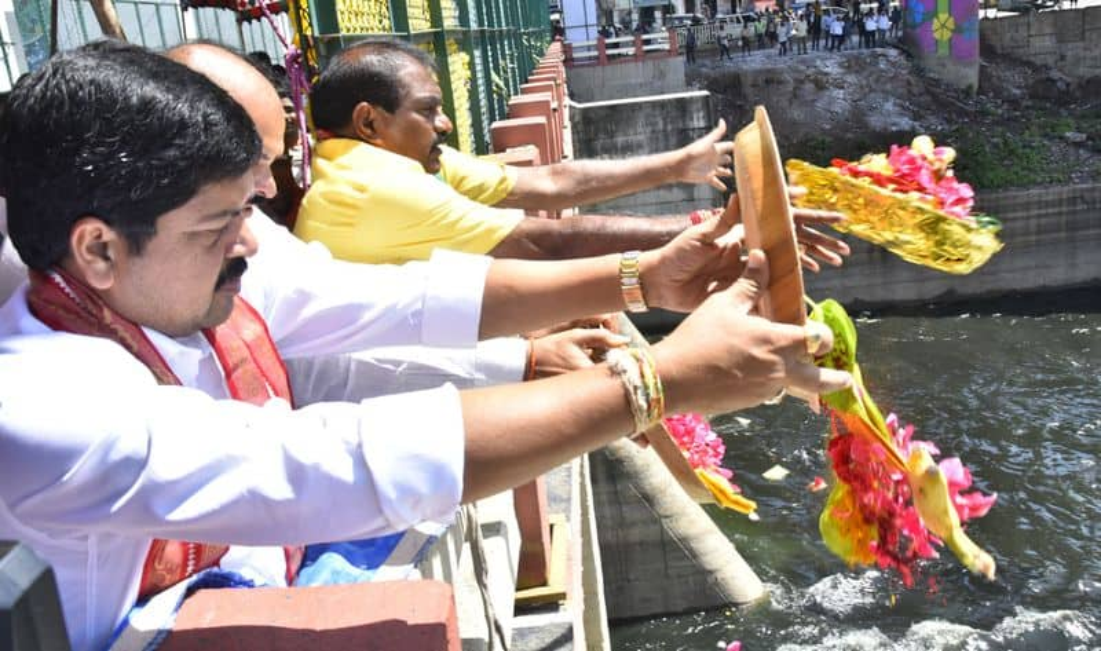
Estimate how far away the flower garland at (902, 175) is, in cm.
237.3
